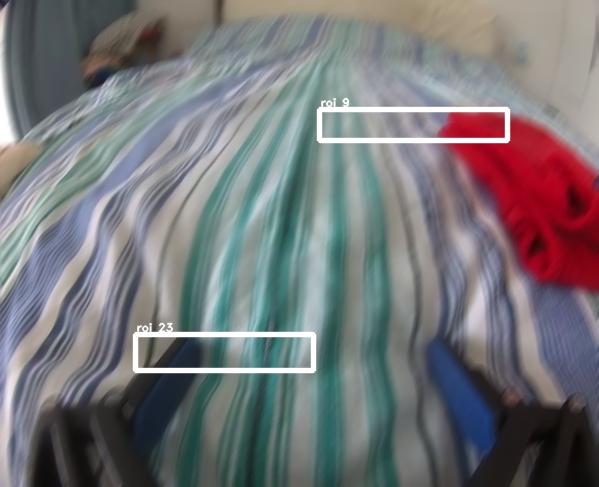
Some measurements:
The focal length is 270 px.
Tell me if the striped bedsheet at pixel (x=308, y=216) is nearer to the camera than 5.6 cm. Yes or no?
No

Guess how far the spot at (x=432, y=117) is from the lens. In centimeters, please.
25.0

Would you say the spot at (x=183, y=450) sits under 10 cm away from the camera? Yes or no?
Yes

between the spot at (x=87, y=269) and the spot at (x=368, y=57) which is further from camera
spot at (x=368, y=57)

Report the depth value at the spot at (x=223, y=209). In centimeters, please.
12.9

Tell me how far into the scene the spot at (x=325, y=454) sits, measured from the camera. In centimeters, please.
5.7

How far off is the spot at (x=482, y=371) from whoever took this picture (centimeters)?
6.2

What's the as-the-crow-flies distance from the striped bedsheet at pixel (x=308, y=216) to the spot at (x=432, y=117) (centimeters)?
22.9

